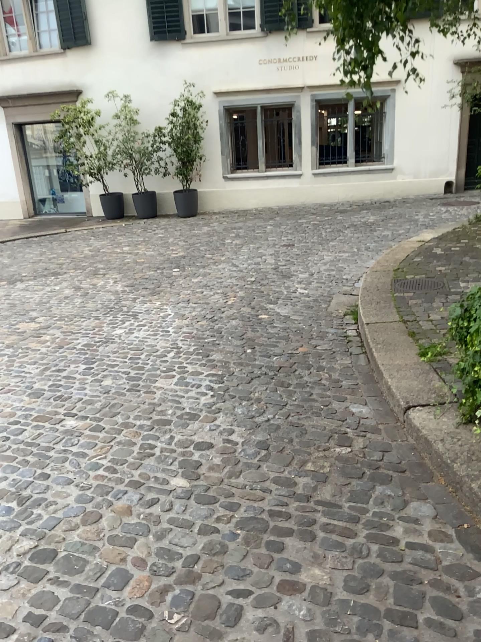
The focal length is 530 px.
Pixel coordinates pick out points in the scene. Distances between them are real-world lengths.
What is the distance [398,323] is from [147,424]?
2.04 meters

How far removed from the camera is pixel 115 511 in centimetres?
231

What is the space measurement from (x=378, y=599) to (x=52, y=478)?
5.29ft

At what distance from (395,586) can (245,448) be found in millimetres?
1078

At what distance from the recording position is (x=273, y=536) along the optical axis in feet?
6.82

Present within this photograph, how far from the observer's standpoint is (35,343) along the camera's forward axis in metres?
4.58

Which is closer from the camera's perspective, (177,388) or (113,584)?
(113,584)

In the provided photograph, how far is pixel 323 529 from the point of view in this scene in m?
2.09

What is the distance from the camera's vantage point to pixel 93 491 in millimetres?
2467

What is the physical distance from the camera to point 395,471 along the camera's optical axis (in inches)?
95.2

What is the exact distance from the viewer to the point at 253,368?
3.70m

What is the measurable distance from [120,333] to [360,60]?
3078 mm

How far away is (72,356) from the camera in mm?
4211

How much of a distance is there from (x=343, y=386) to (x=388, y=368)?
0.97 feet

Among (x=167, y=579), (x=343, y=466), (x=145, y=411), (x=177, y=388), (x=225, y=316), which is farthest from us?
(x=225, y=316)

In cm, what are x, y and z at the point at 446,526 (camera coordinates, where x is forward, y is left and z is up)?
(205, -80, -82)

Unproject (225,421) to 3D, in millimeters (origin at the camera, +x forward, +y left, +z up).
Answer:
(3020, 79, -610)

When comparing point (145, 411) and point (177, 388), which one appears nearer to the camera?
point (145, 411)

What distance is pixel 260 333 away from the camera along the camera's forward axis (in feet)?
14.4

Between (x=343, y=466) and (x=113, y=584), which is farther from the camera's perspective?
(x=343, y=466)

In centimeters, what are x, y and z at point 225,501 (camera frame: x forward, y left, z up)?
(232, 6, -82)

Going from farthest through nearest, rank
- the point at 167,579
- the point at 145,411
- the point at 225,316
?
the point at 225,316, the point at 145,411, the point at 167,579

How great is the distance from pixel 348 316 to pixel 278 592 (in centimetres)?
314
